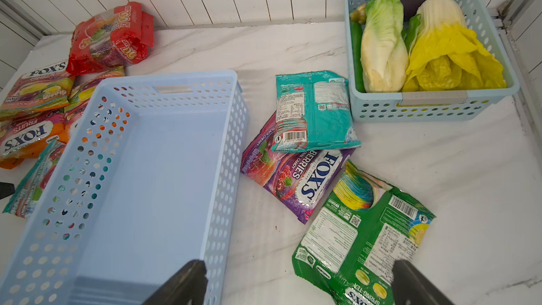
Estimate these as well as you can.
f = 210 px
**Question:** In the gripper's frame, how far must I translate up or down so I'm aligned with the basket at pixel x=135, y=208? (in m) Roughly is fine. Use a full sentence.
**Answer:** The TCP, moving up or down in the end effector's frame to center on the basket at pixel x=135, y=208, needs to go 0.15 metres down.

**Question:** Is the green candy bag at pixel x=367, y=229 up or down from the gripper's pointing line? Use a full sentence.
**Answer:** To aim directly at the green candy bag at pixel x=367, y=229, the end effector must shift, in its own frame, down.

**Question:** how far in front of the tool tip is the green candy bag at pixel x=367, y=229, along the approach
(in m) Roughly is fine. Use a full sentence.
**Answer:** Depth-wise, along the approach, the green candy bag at pixel x=367, y=229 lies in front of the fingers by 0.15 metres.

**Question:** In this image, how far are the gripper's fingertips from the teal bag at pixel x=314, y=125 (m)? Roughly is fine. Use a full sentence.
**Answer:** The straight-line distance between the gripper tips and the teal bag at pixel x=314, y=125 is 0.25 metres.

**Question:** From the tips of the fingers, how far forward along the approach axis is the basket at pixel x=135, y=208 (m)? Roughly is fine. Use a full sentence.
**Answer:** The forward offset of the basket at pixel x=135, y=208 from the gripper's fingertips along the gripper's axis is 0.21 metres.

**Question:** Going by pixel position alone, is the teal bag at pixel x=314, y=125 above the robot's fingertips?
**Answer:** Yes.

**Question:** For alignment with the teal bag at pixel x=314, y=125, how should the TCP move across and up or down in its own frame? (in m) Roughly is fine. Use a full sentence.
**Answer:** To center the teal bag at pixel x=314, y=125 on the tool axis, the gripper moves 0.02 metres to the right and 0.03 metres down.

